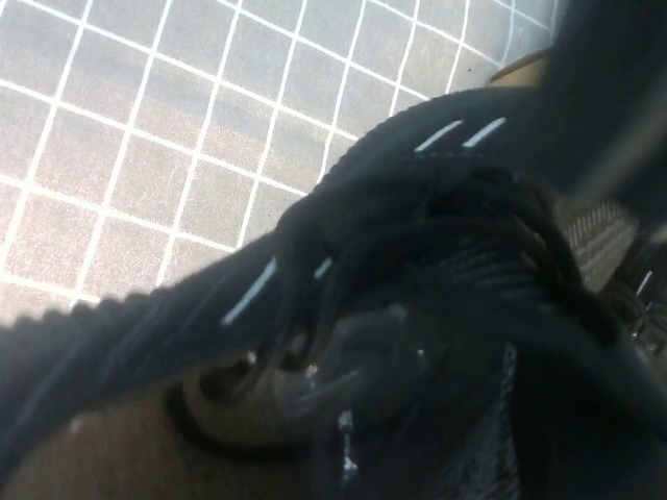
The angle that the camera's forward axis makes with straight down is 26°.
